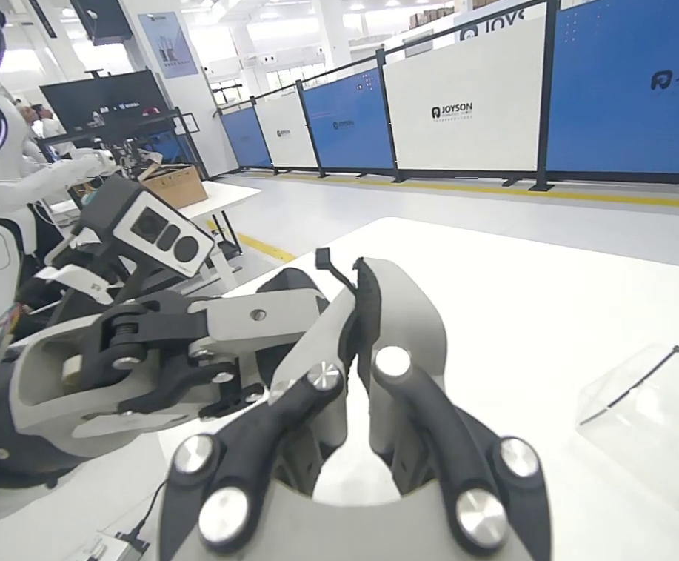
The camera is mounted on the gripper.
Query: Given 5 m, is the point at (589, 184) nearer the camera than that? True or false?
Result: True
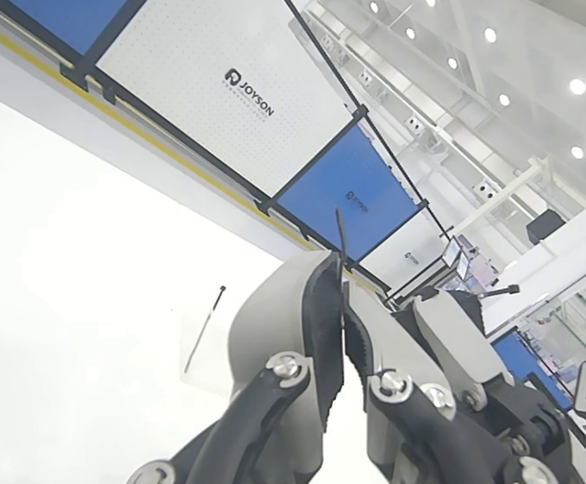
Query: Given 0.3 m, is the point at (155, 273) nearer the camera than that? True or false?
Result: False
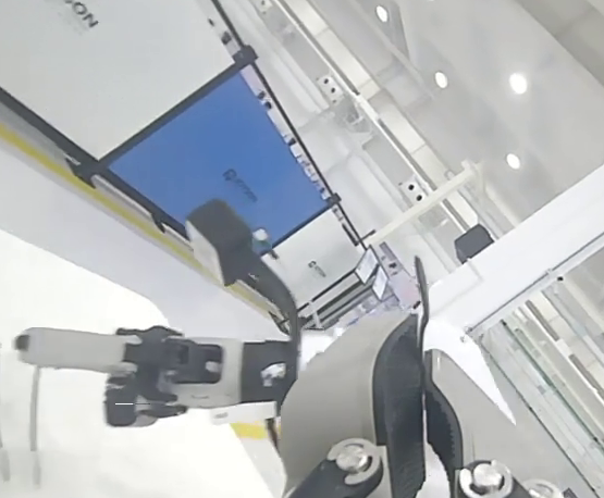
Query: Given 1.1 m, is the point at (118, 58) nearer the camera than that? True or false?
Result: False
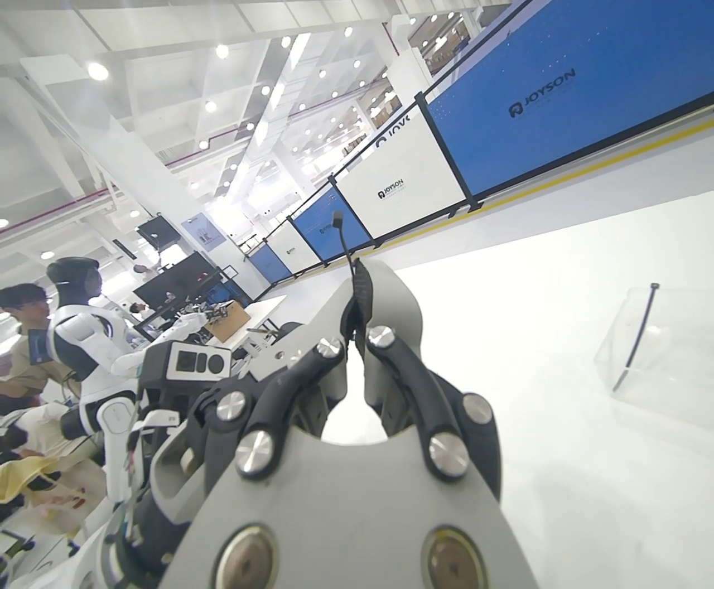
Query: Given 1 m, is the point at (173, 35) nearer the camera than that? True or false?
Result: False
